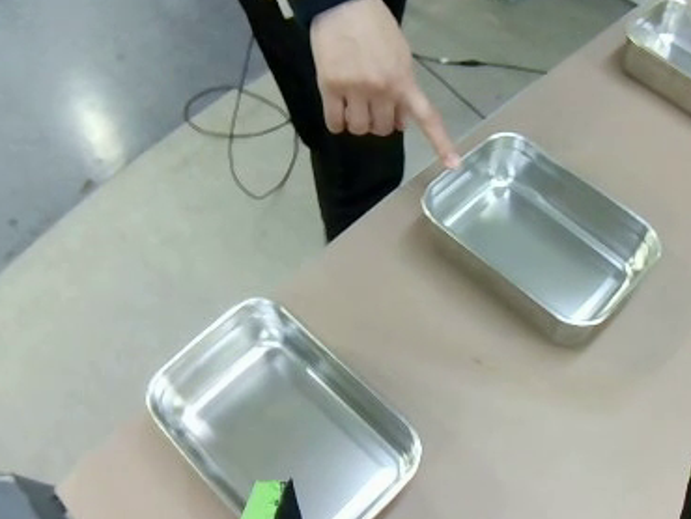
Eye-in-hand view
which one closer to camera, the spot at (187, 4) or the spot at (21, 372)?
spot at (21, 372)
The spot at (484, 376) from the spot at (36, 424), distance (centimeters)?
135
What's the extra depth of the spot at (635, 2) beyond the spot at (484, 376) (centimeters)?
158
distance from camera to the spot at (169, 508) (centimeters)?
48
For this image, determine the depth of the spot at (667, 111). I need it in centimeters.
67
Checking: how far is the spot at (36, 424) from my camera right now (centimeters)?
151
